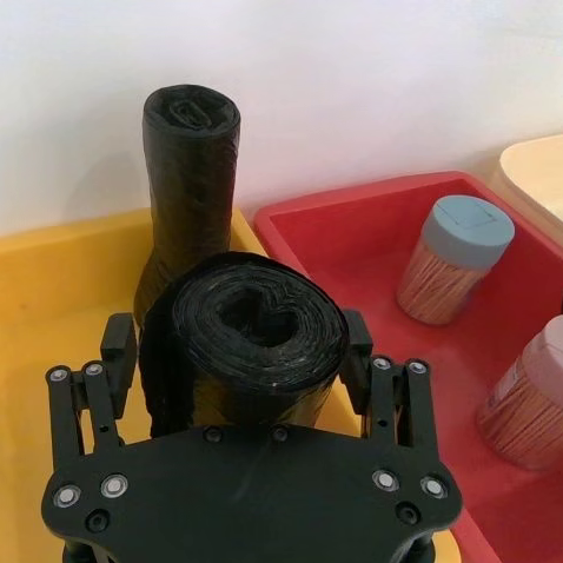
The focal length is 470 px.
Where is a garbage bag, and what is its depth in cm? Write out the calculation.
Pixel: (243, 344)
Edge pixels: (140, 348), (347, 332)
Span in the image = √((347 − 140)² + (348 − 332)²) = 208 px
Real span ≈ 6.4 cm
Distance from the camera = focal length × real span ÷ span in the image = 470 × 6.4 ÷ 208 = 14.5 cm
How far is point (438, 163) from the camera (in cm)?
38.3
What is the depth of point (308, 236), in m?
0.35
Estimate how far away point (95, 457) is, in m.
0.11
